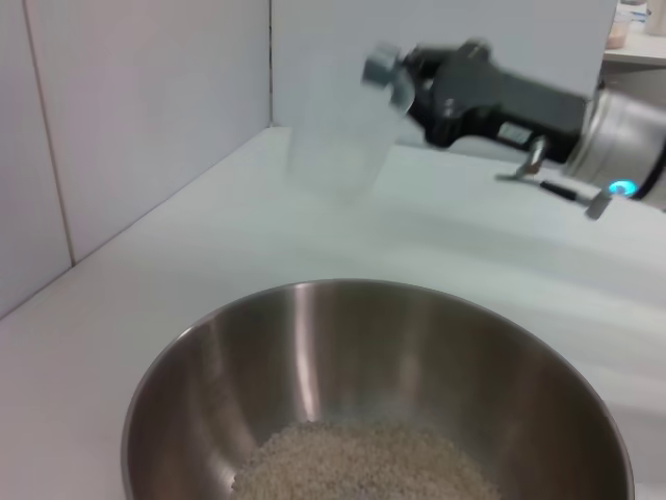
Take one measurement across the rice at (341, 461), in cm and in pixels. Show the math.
Actual span ≈ 12.7 cm
Edge pixels: (249, 461), (470, 461)
Span in pixels = 470 − 249 = 221 px
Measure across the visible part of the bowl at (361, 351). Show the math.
Actual span ≈ 22.1 cm
Edge pixels: (136, 390), (592, 390)
Span in pixels = 592 − 136 = 456 px
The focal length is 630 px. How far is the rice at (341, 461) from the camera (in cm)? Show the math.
Distance from the camera = focal length × actual span / span in pixels = 630 × 12.7 / 221 = 36.2 cm
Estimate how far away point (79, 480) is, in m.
0.36
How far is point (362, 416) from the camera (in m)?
0.39
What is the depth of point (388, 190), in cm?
69.6
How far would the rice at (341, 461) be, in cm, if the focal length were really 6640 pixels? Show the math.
Distance from the camera = focal length × actual span / span in pixels = 6640 × 12.7 / 221 = 381.6 cm
